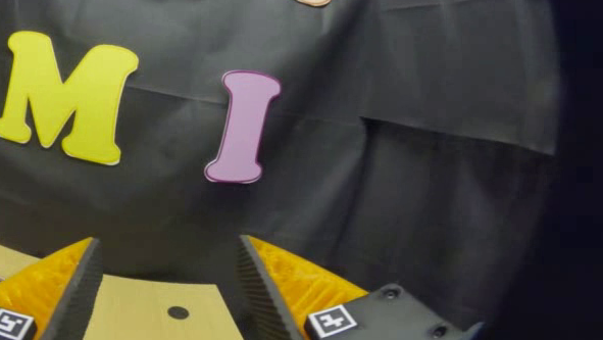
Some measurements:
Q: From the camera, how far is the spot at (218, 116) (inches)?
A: 32.6 inches
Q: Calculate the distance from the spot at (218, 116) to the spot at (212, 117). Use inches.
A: 0.7 inches
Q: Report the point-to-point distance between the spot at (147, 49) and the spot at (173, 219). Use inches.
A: 20.1 inches
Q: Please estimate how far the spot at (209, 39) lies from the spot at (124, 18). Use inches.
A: 9.0 inches
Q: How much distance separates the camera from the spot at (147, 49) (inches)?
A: 27.7 inches
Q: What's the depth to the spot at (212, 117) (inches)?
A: 32.2 inches
